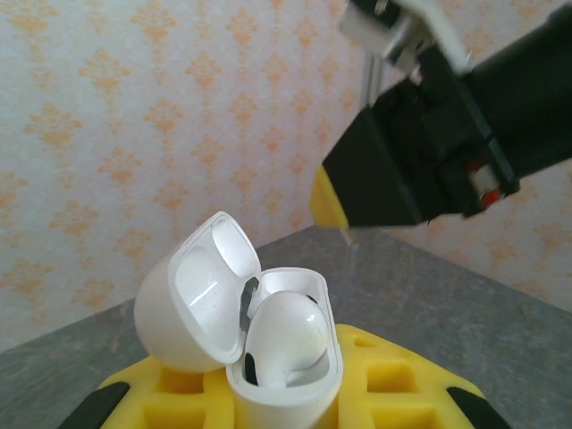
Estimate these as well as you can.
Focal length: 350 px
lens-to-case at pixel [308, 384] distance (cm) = 6
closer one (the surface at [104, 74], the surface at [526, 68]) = surface at [526, 68]
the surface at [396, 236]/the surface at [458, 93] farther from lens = surface at [396, 236]
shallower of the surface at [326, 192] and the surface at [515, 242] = surface at [326, 192]
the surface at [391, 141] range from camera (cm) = 16
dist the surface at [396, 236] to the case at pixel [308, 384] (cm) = 85
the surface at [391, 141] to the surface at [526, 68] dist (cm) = 6
